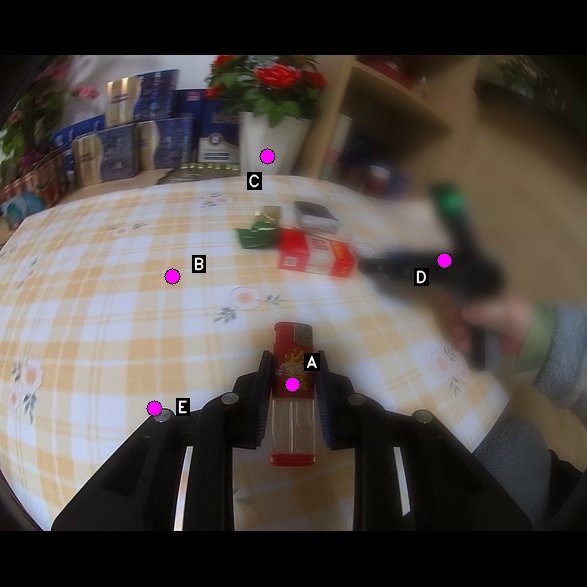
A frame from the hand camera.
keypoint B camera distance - 21.0 cm
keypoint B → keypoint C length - 38.8 cm
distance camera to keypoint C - 44.3 cm
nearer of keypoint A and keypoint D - keypoint A
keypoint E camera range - 12.3 cm
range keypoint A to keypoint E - 10.3 cm
